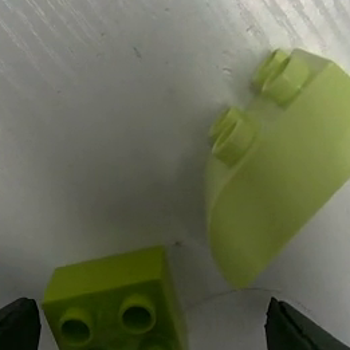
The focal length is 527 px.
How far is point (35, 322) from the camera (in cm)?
14.7
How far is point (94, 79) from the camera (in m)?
0.126
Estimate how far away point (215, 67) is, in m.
0.125
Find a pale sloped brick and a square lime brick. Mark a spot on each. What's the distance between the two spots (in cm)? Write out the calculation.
Pale sloped brick: pixel (295, 165), depth: about 10.3 cm
Square lime brick: pixel (113, 319), depth: about 13.3 cm
Gap in the image plane: about 5.2 cm
Depth gap = 13.3 - 10.3 = 3.0 cm
Distance = sqrt(gap in the image plane^2 + depth gap^2) = sqrt(5.2^2 + 3.0^2) = 6.0 cm
